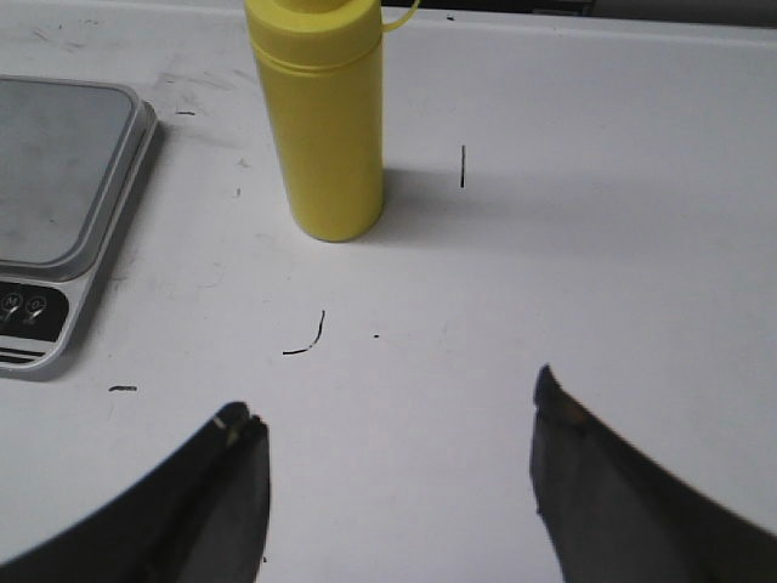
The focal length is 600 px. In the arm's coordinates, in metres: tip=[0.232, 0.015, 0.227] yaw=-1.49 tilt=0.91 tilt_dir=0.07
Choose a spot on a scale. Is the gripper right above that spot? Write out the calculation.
Scale: at (74, 139)
Spot straight below the gripper: (401, 565)
Offset right in the image ~ -0.200 m
Offset up in the image ~ 0.245 m
Image right, in the arm's axes = (cos(yaw), sin(yaw)) = (cos(-1.49), sin(-1.49)) = (0.081, -0.997)
Image up, in the arm's axes = (-sin(yaw), cos(yaw)) = (0.997, 0.081)
Move = offset right * image right + offset up * image up = -0.200 * (0.081, -0.997) + 0.245 * (0.997, 0.081) = (0.228, 0.219) m
Goal = tip + move = (0.232, 0.015) + (0.228, 0.219) = (0.460, 0.234) m
Length of the move = sqrt(0.228**2 + 0.219**2) = 0.316 m
Lined up (within 0.02 m)? 0.316 >= 0.02, so no
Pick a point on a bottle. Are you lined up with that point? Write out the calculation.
Bottle: at (317, 47)
Spot straight below the gripper: (401, 565)
Offset right in the image ~ -0.030 m
Offset up in the image ~ 0.185 m
Image right, in the arm's axes = (cos(yaw), sin(yaw)) = (cos(-1.49), sin(-1.49)) = (0.081, -0.997)
Image up, in the arm's axes = (-sin(yaw), cos(yaw)) = (0.997, 0.081)
Move = offset right * image right + offset up * image up = -0.030 * (0.081, -0.997) + 0.185 * (0.997, 0.081) = (0.182, 0.045) m
Goal = tip + move = (0.232, 0.015) + (0.182, 0.045) = (0.414, 0.060) m
Length of the move = sqrt(0.182**2 + 0.045**2) = 0.187 m
Lined up (within 0.02 m)? 0.187 >= 0.02, so no
